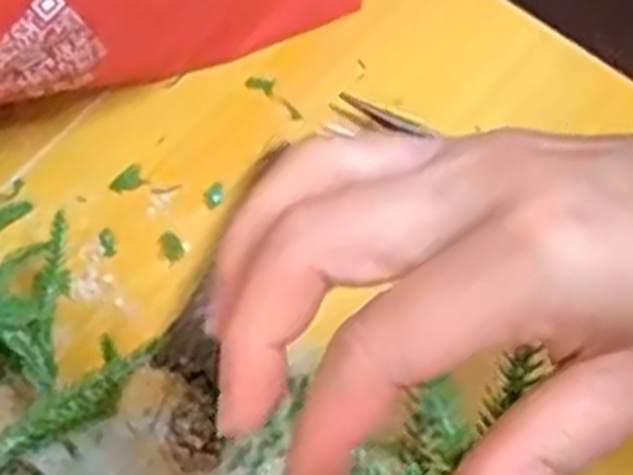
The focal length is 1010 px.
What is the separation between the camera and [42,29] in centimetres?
36.6

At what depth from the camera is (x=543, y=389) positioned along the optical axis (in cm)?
19.8

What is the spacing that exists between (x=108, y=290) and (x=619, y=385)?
26.6cm

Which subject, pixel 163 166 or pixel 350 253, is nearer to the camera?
pixel 350 253

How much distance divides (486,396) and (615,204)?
5.4 centimetres

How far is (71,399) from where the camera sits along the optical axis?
13.77 inches

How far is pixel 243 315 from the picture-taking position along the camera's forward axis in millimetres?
206

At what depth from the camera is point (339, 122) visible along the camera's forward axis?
1.478ft

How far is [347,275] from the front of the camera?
0.204 m

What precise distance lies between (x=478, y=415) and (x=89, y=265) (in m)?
0.240

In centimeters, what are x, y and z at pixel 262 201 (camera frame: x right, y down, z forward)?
(-1.2, -0.8, 22.2)

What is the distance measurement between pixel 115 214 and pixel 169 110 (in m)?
0.057

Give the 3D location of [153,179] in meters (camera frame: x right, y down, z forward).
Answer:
(-0.071, -0.025, 0.443)

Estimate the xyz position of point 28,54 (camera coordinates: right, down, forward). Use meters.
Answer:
(-0.104, -0.066, 0.372)

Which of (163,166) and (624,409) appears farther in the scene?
(163,166)

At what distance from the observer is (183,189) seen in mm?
441

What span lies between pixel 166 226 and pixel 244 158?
4.6 centimetres

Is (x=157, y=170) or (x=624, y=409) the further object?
(x=157, y=170)

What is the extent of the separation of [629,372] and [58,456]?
0.254 metres

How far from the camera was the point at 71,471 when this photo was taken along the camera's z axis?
38.1cm

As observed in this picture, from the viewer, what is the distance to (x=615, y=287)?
0.188 meters
